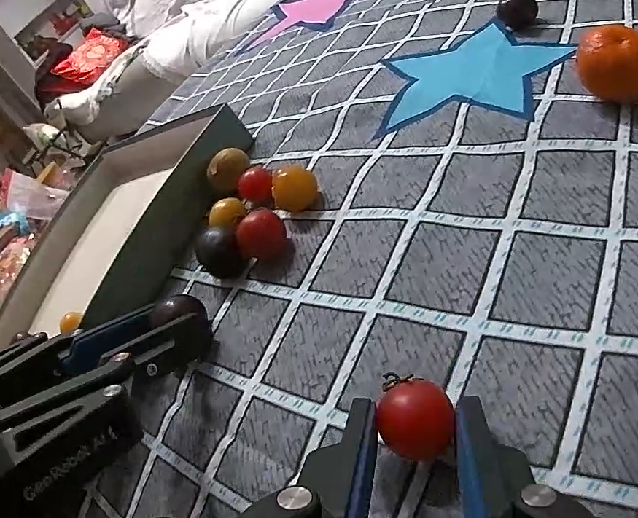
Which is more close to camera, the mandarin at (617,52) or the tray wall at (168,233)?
the mandarin
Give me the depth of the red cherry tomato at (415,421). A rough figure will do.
4 in
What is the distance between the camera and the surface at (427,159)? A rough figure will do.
8 in
